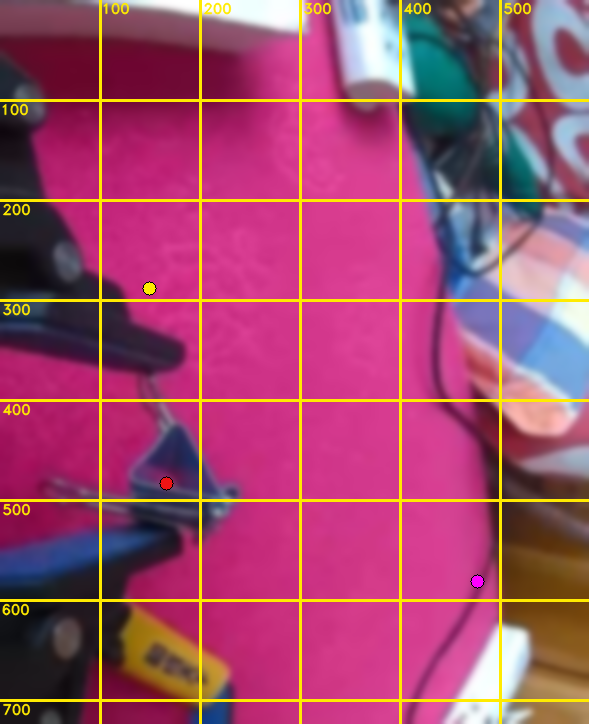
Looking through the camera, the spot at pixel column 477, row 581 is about forty-six centimetres away.
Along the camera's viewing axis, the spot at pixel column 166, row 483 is twelve centimetres out.
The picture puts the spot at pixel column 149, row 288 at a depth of twenty-one centimetres.
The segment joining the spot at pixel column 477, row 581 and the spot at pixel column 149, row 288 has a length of forty-two centimetres.
